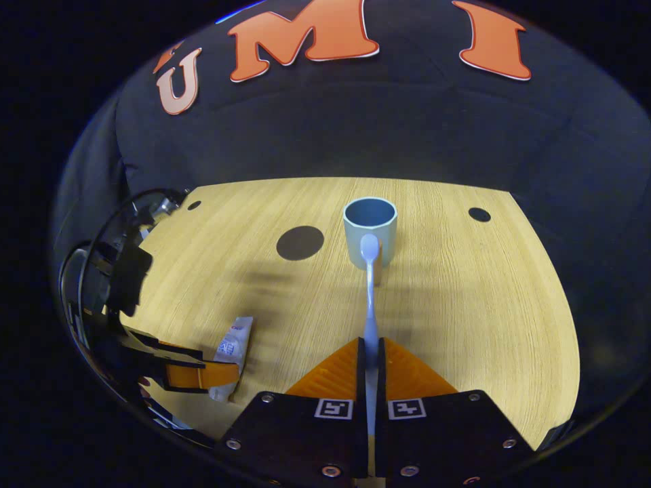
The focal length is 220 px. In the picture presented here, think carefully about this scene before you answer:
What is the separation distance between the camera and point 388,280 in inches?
12.27

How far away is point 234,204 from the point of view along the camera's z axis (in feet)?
1.848

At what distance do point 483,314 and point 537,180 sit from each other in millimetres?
436

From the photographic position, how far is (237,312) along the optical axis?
31.6 centimetres

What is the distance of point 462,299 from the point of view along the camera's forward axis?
0.258 meters

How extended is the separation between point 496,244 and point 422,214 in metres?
0.169

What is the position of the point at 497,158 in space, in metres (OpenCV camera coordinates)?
(0.381, -0.233, 0.347)

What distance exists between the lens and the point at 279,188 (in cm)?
58.5

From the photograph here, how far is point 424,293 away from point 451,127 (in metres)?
0.383

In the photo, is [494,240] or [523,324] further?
[494,240]

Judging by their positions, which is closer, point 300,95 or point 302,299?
point 302,299

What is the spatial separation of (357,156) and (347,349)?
484 millimetres

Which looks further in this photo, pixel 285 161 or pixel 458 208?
pixel 285 161

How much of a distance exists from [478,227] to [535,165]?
10.49 inches

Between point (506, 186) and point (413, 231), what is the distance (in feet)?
1.077

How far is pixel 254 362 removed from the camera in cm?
24.9

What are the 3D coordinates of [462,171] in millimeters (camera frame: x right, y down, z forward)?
(319, -205, 422)

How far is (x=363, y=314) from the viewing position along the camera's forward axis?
0.279 m

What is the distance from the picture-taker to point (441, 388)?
65 mm

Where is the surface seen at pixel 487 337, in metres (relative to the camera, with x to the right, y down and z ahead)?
(0.209, 0.145, 0.204)

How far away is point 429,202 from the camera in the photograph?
439 millimetres

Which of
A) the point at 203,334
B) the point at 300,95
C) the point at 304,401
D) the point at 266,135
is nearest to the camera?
the point at 304,401

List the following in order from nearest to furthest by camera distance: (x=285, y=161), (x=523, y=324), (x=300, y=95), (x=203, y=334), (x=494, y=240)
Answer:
(x=523, y=324), (x=203, y=334), (x=494, y=240), (x=300, y=95), (x=285, y=161)
